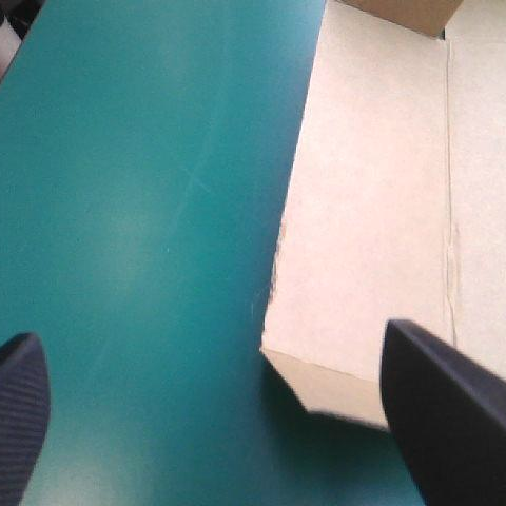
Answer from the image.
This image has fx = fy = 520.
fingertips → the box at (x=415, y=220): 0.236 m
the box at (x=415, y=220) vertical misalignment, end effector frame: 0.037 m down
